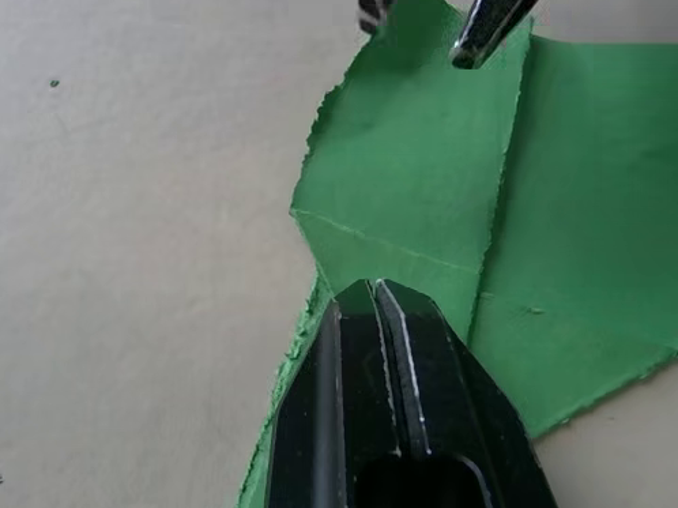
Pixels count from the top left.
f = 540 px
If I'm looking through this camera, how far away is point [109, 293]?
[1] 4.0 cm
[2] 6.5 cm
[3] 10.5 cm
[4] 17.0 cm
3
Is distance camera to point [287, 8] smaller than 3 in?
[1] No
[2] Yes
1
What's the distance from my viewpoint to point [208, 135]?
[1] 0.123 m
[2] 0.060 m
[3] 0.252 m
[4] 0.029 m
1
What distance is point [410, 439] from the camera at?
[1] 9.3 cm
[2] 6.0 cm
2
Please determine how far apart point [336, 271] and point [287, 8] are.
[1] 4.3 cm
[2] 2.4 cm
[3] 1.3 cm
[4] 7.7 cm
4
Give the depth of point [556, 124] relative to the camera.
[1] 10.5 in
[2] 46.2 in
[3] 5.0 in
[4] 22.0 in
3
